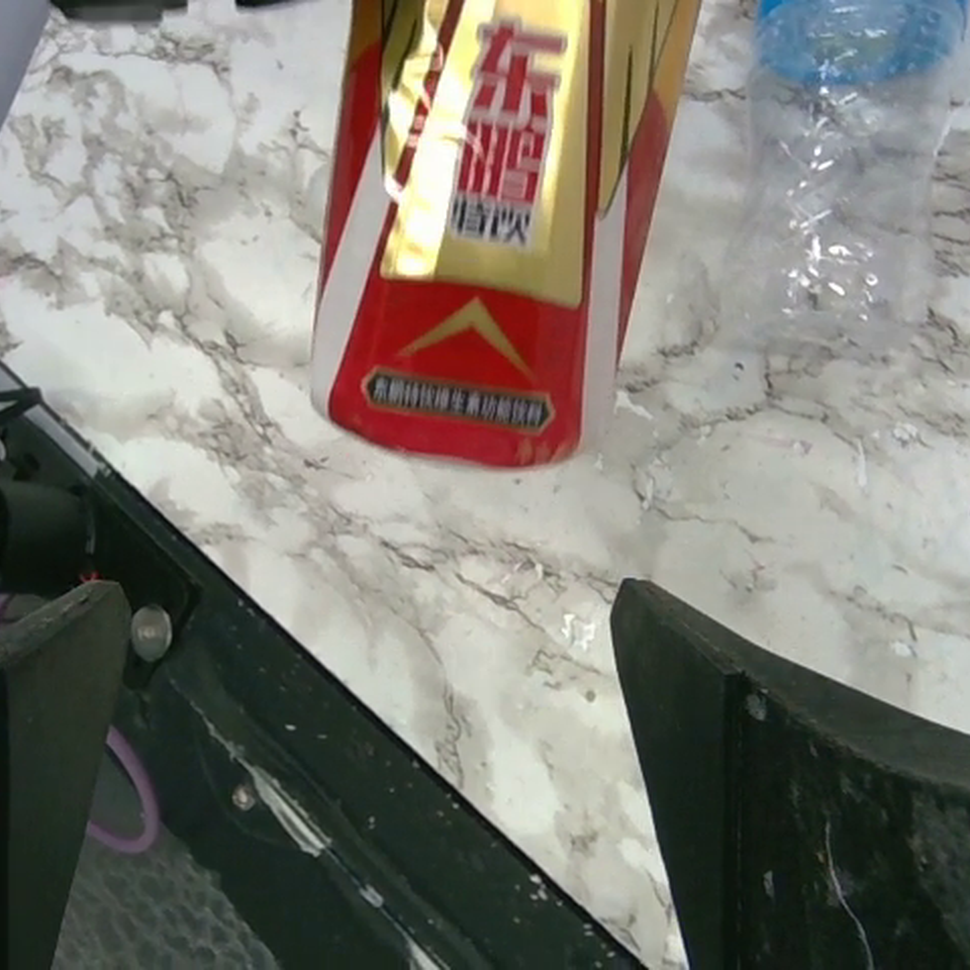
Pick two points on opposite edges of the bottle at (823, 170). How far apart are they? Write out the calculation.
Physical size ≈ 6.3 cm
Endpoints: (749, 161), (930, 184)
Apparent size = √((930 - 749)² + (184 - 161)²) = 182 px
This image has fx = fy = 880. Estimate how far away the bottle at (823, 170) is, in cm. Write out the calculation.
Distance = focal length · physical size / apparent size = 880 · 6.3 / 182 = 30.5 cm
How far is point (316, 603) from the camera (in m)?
0.42
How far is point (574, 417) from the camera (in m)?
0.17
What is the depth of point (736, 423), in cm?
32.9
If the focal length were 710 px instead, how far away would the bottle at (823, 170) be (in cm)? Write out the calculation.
Distance = focal length · physical size / apparent size = 710 · 6.3 / 182 = 24.6 cm
